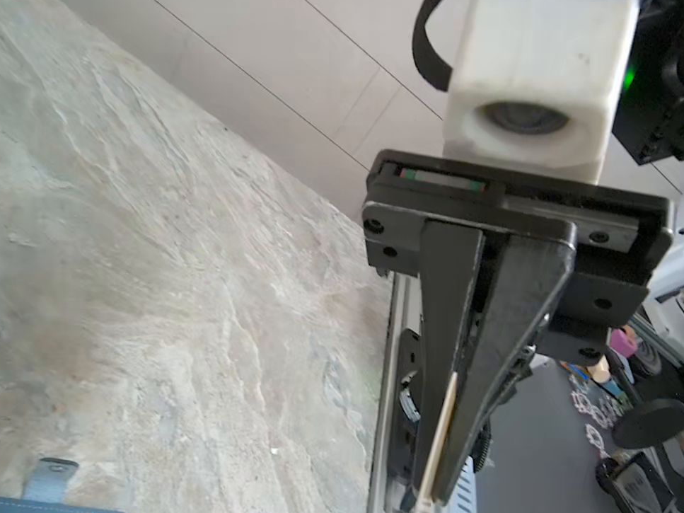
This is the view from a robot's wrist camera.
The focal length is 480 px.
The image puts the spot at (182,35) at a depth of 27.1 inches.
The image puts the spot at (153,371) at a depth of 15.2 inches.
The image puts the spot at (172,337) at a depth of 16.4 inches.
